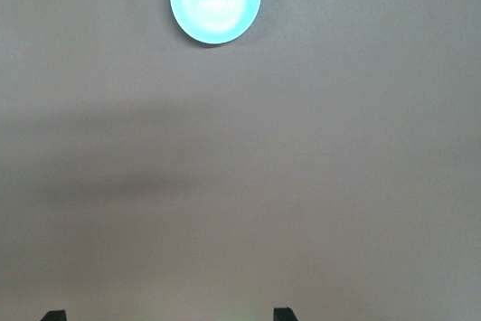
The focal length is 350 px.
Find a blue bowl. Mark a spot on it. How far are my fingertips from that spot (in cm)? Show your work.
Where the fingertips would meet: at (170, 314), depth ≈ 16.4 cm
Blue bowl: at (214, 2), depth ≈ 48.9 cm
Forward = object depth - fingertip depth = 48.9 - 16.4 = 32.5 cm
Right of the fingertips ≈ 4.0 cm
Down from the fingertips ≈ -31.9 cm
Distance = √(forward² + right² + down²) = √(32.5² + 4.0² + (-31.9)²) = 45.7 cm
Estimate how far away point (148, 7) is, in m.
0.50
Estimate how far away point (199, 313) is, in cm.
68.5
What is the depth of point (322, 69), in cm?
52.3
